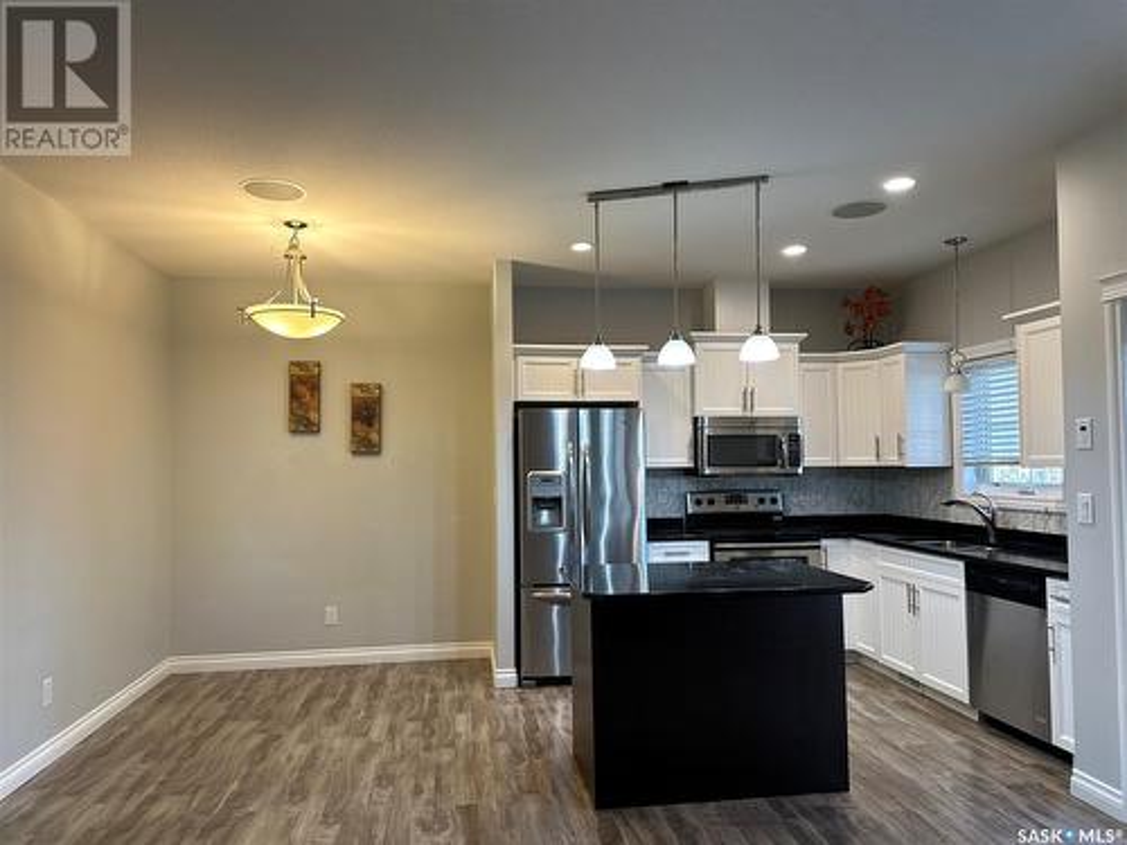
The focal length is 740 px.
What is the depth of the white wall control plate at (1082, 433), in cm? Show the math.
Endpoints: (1083, 417), (1083, 450)
True size ≈ 13.8 cm
Apparent size = 450 - 417 = 33 px
Depth = focal length * true size / apparent size = 740 * 13.8 / 33 = 309.5 cm
